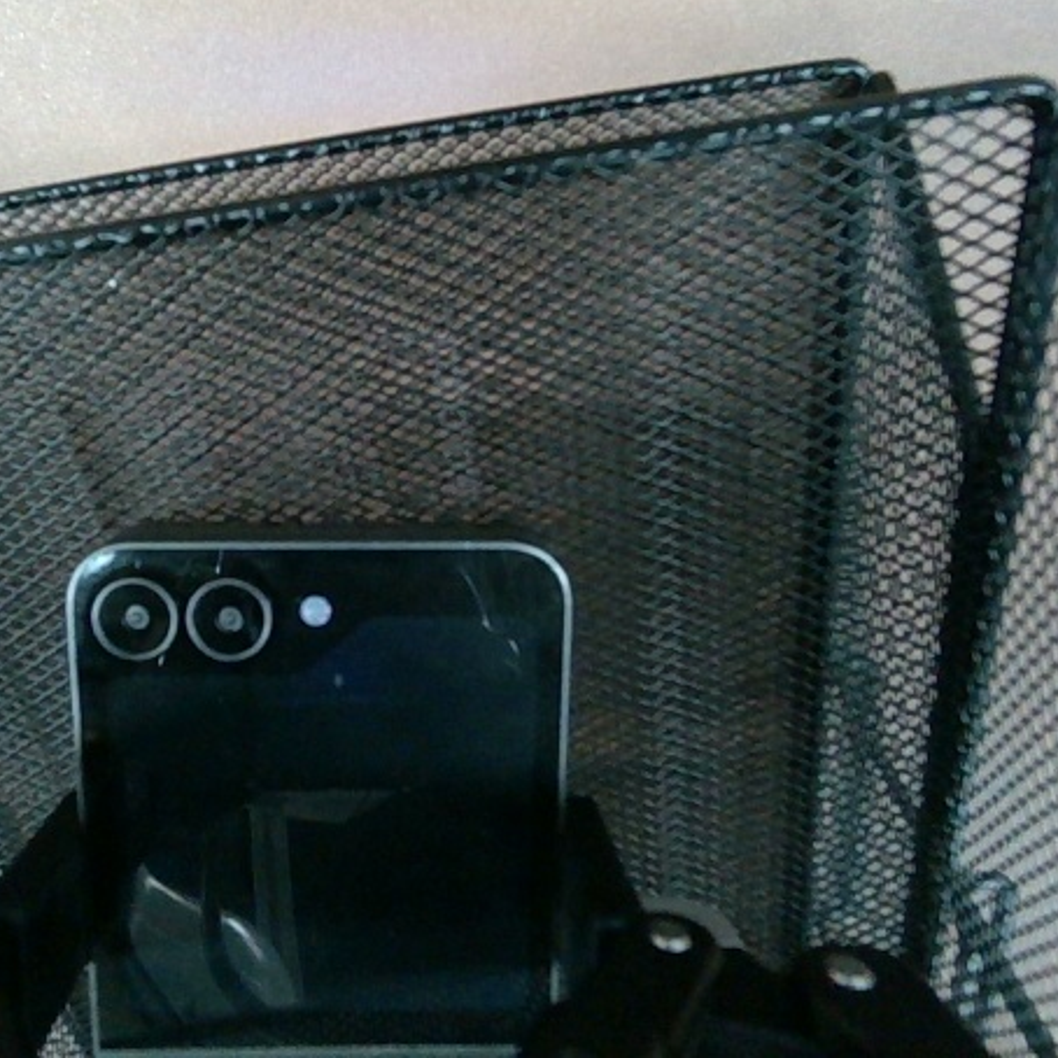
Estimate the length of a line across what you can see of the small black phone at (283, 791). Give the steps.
Physical size: about 7.1 cm
Endpoints: (83, 795), (563, 786)
Size in pixels = sqrt((563 - 83)^2 + (795 - 786)^2) = 480 px
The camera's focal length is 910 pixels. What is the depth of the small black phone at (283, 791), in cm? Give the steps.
Distance from the camera = focal length * physical size / size in pixels = 910 * 7.1 / 480 = 13.5 cm
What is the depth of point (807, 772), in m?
0.236
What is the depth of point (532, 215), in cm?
17.6
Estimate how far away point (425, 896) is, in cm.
13.5
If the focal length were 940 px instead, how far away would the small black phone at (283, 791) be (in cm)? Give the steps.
Distance from the camera = focal length * physical size / size in pixels = 940 * 7.1 / 480 = 13.9 cm
